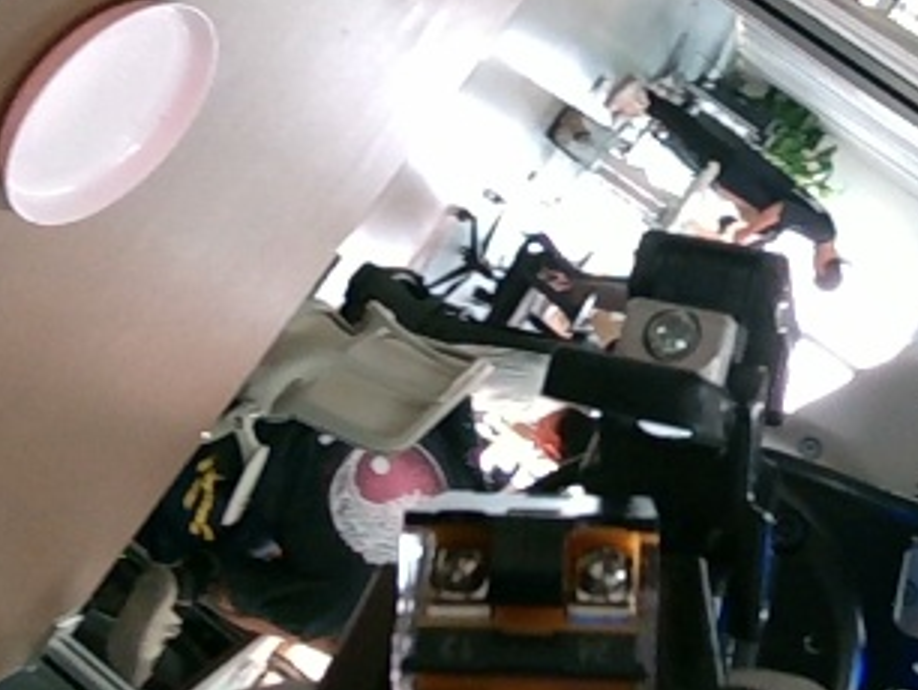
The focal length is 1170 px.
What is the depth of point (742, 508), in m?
0.282
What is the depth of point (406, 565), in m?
0.132
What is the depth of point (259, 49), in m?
1.019
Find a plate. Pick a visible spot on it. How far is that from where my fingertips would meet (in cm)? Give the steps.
Where the fingertips would meet: at (540, 625), depth ~ 16.4 cm
Plate: at (112, 97), depth ~ 84.9 cm
Forward = object depth - fingertip depth = 84.9 - 16.4 = 68.5 cm
Right of the fingertips ~ -35.6 cm
Down from the fingertips ~ -12.7 cm
Straight-line distance = sqrt(forward**2 + right**2 + down**2) = sqrt(68.5**2 + (-35.6)**2 + (-12.7)**2) = 78.2 cm
